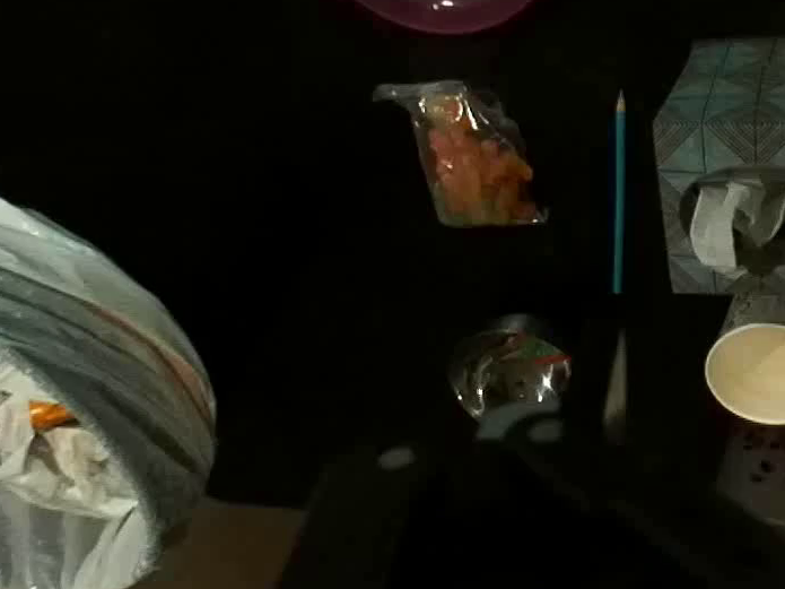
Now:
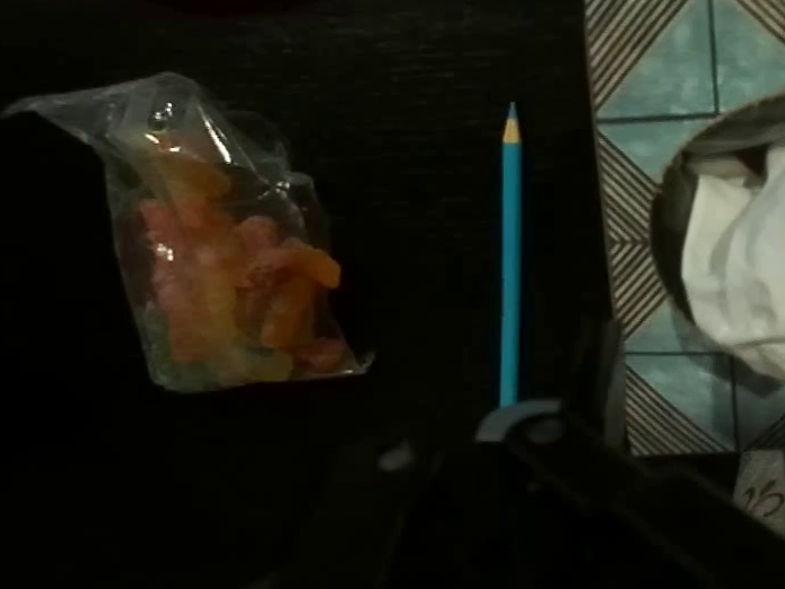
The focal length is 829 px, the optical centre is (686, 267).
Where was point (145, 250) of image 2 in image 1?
[435, 157]
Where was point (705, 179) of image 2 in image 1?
[701, 192]
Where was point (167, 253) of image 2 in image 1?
[447, 163]
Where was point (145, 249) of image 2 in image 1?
[435, 157]
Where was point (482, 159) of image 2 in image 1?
[606, 116]
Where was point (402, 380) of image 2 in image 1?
[563, 224]
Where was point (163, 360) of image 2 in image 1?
[444, 210]
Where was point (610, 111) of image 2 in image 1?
[663, 167]
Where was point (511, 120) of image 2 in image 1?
[620, 98]
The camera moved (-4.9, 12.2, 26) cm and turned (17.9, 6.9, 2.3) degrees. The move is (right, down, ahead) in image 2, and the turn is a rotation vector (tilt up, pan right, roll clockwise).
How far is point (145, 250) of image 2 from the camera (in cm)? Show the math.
Match in image 1: (435, 157)
Lens distortion: small
Without the rotation = (435, 157) rotated by (-17.9, -6.9, -2.3) degrees = (318, 432)
Disparity in y = 432 - 250 = 182 px
Pixels from centre = 432 - 267 = 165 px
Depth = (focal length · move down - pixels from centre · move ahead) / disparity = (829 · 12.2 - 165 · 26) / 182 = (10113.8 - 4290) / 182 = 5823.8 / 182 = 32.0 cm
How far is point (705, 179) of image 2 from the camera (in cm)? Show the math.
Match in image 1: (701, 192)
Lens distortion: small
Without the rotation = (701, 192) rotated by (-17.9, -6.9, -2.3) degrees = (602, 456)
Disparity in y = 456 - 179 = 277 px
Pixels from centre = 456 - 267 = 189 px
Depth = (focal length · move down - pixels from centre · move ahead) / disparity = (829 · 12.2 - 189 · 26) / 277 = (10113.8 - 4914) / 277 = 5199.8 / 277 = 18.8 cm
